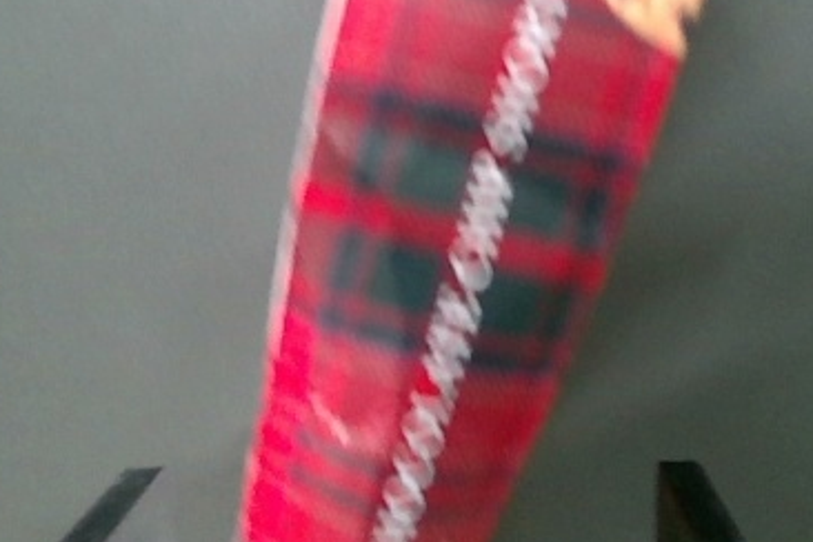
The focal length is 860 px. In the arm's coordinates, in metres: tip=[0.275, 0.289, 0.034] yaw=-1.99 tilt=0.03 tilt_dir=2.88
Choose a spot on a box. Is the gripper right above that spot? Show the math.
Box: at (487, 207)
Spot straight below the gripper: (406, 469)
Offset right in the image ≈ 0.015 m
Offset up in the image ≈ 0.060 m
Image right, in the arm's axes = (cos(yaw), sin(yaw)) = (cos(-1.99), sin(-1.99)) = (-0.407, -0.913)
Image up, in the arm's axes = (-sin(yaw), cos(yaw)) = (0.913, -0.407)
Move = offset right · image right + offset up · image up = 0.015 · (-0.407, -0.913) + 0.060 · (0.913, -0.407) = (0.049, -0.038) m
Target = tip + move = (0.275, 0.289) + (0.049, -0.038) = (0.324, 0.251) m
Distance to move = √(0.049² + (-0.038)²) = 0.062 m
Lined up (within 0.02 m)? 0.062 ≥ 0.02, so no
